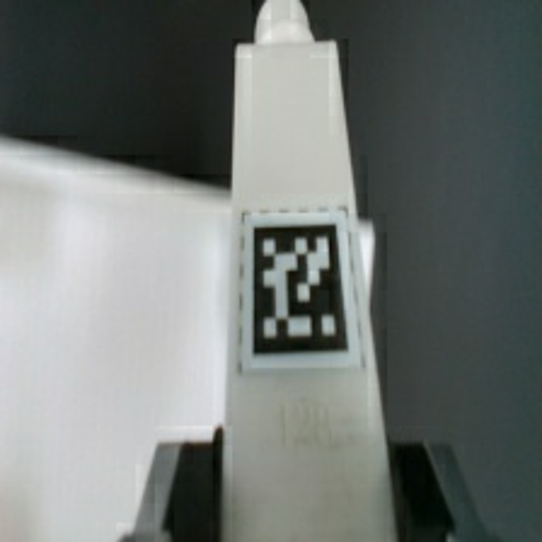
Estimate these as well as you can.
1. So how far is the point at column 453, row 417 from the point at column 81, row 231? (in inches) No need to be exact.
9 in
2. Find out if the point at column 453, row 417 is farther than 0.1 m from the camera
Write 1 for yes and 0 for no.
1
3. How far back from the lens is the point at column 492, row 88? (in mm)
226 mm
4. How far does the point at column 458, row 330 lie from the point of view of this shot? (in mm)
229 mm
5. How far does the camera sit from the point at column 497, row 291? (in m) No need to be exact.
0.23 m
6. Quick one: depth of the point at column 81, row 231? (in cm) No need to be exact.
21 cm
